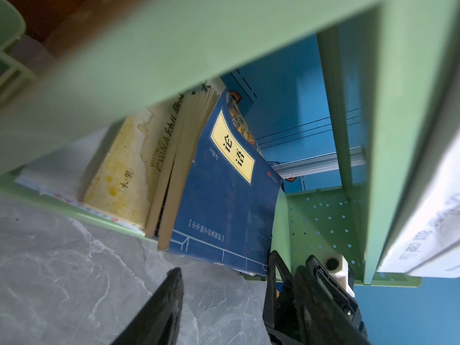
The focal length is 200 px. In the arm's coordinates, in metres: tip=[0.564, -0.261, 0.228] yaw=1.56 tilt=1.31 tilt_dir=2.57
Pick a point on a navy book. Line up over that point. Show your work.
Navy book: pixel (224, 199)
Where the gripper would land: (29, 281)
Error right in the picture: about 0.058 m
Error up in the picture: about 0.063 m
Picture right, in the arm's axes = (cos(yaw), sin(yaw)) = (cos(1.56), sin(1.56)) = (0.011, 1.000)
Picture up, in the arm's axes = (-sin(yaw), cos(yaw)) = (-1.000, 0.011)
Move = error right * picture right + error up * picture up = 0.058 * (0.011, 1.000) + 0.063 * (-1.000, 0.011) = (-0.062, 0.059) m
Target = tip + move = (0.564, -0.261) + (-0.062, 0.059) = (0.502, -0.202) m
Distance to move = sqrt((-0.062)^2 + 0.059^2) = 0.086 m
Lined up before moving (within 0.02 m)? 0.086 >= 0.02, so no
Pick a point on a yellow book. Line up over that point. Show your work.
Yellow book: pixel (130, 169)
Where the gripper would land: (29, 281)
Error right in the picture: about -0.023 m (as if seen from straight overhead; perspective puts the point's pixel right of the landing spot)
Error up in the picture: about 0.062 m
Picture right, in the arm's axes = (cos(yaw), sin(yaw)) = (cos(1.56), sin(1.56)) = (0.011, 1.000)
Picture up, in the arm's axes = (-sin(yaw), cos(yaw)) = (-1.000, 0.011)
Move = error right * picture right + error up * picture up = -0.023 * (0.011, 1.000) + 0.062 * (-1.000, 0.011) = (-0.062, -0.022) m
Target = tip + move = (0.564, -0.261) + (-0.062, -0.022) = (0.502, -0.283) m
Distance to move = sqrt((-0.062)^2 + (-0.022)^2) = 0.066 m
Lined up before moving (within 0.02 m)? 0.066 >= 0.02, so no
